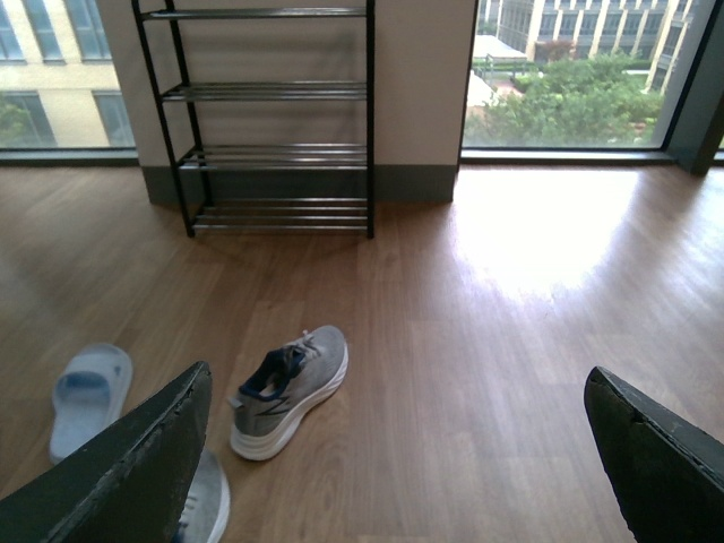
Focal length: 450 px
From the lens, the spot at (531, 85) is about 1518 millimeters away.
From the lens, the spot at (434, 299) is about 955 millimeters away.
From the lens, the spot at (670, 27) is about 1410 millimeters away.
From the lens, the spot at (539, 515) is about 570 millimeters away.
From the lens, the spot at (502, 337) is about 852 millimeters away.
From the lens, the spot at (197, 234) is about 1197 millimeters away.
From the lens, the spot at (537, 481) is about 609 millimeters away.
